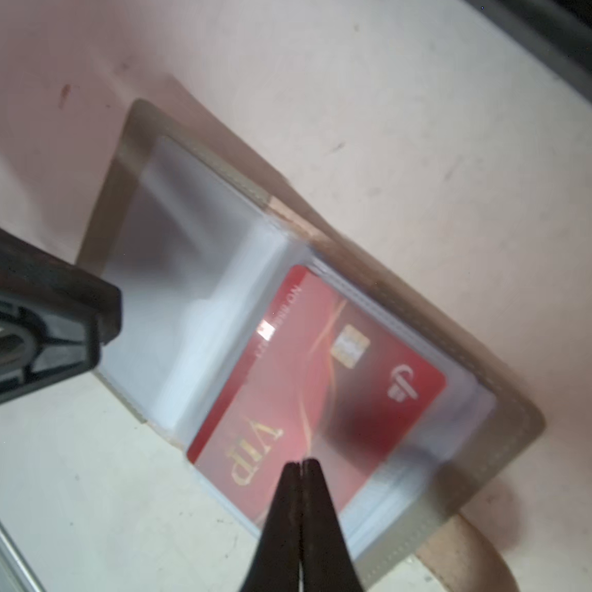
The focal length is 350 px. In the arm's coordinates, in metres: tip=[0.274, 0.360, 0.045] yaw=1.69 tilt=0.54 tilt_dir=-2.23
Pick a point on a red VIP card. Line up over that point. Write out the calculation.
Red VIP card: at (325, 381)
Going straight down, the gripper lands at: (321, 444)
Gap right in the image ≈ 0.001 m
Gap up in the image ≈ 0.020 m
Image right, in the arm's axes = (cos(yaw), sin(yaw)) = (cos(1.69), sin(1.69)) = (-0.119, 0.993)
Image up, in the arm's axes = (-sin(yaw), cos(yaw)) = (-0.993, -0.119)
Move = gap right × image right + gap up × image up = 0.001 × (-0.119, 0.993) + 0.020 × (-0.993, -0.119) = (-0.020, -0.001) m
Target = tip + move = (0.274, 0.360) + (-0.020, -0.001) = (0.254, 0.359) m
Distance to move = √((-0.020)² + (-0.001)²) = 0.02002 m
Lined up already (within 0.02 m)? 0.02002 ≥ 0.02, so no
